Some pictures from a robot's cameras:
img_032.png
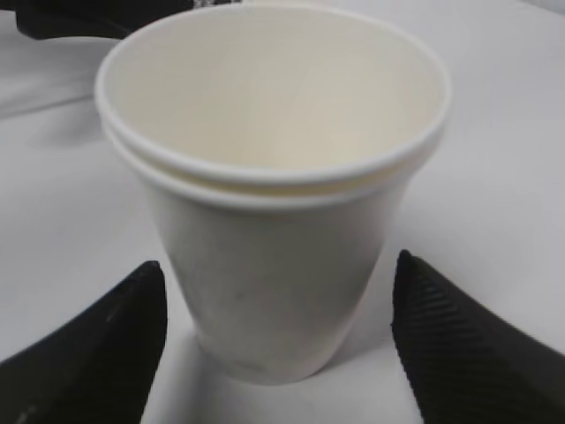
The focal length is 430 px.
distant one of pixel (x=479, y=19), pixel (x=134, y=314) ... pixel (x=479, y=19)
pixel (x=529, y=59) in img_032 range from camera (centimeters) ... 32
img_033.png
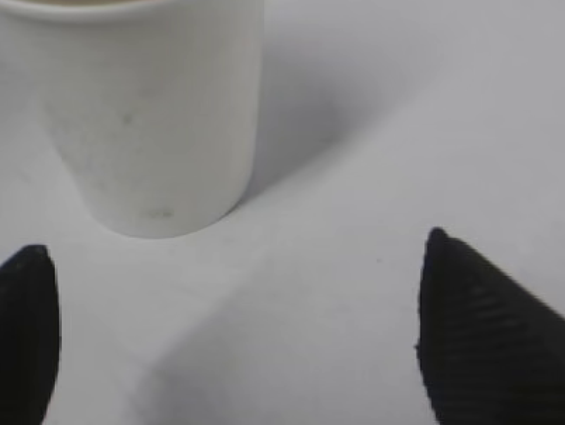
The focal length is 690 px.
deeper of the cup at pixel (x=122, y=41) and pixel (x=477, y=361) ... cup at pixel (x=122, y=41)
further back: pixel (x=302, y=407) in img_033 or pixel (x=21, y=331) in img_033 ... pixel (x=302, y=407) in img_033
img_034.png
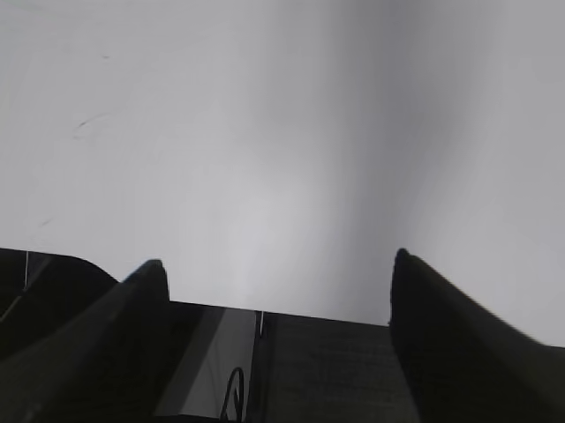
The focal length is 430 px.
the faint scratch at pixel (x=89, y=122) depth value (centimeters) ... 29
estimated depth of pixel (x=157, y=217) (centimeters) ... 30
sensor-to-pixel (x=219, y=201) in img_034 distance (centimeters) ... 30
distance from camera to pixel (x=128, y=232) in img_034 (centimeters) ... 30
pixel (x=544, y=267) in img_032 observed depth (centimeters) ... 17
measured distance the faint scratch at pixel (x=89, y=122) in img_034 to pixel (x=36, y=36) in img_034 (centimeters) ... 6
